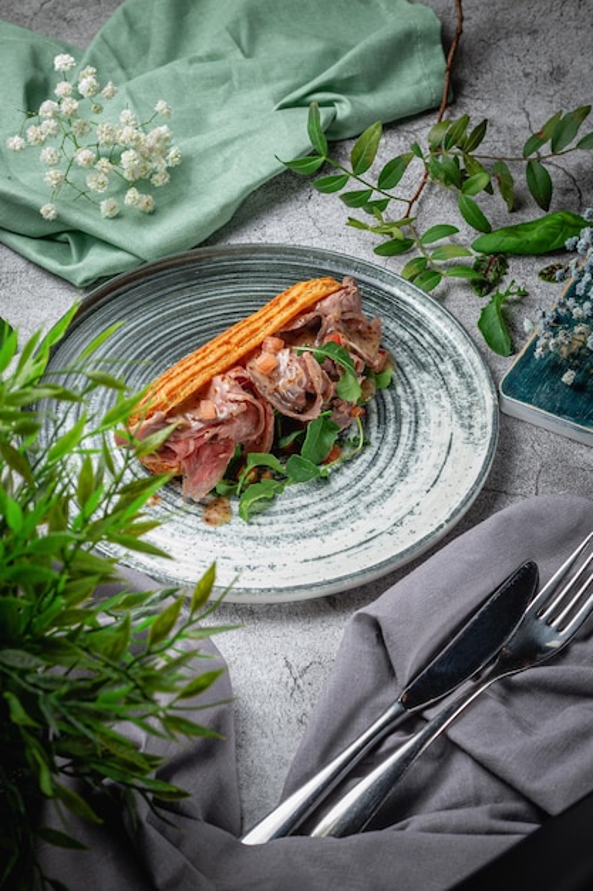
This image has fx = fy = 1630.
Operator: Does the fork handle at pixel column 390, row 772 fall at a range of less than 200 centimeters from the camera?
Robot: yes
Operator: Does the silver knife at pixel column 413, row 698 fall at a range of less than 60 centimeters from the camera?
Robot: no
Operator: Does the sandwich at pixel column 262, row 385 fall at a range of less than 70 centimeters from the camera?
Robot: no
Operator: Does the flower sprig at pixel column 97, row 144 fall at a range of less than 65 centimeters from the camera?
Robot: no
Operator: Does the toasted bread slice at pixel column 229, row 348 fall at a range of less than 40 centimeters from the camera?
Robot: no
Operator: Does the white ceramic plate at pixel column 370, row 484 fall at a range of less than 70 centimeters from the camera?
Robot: no
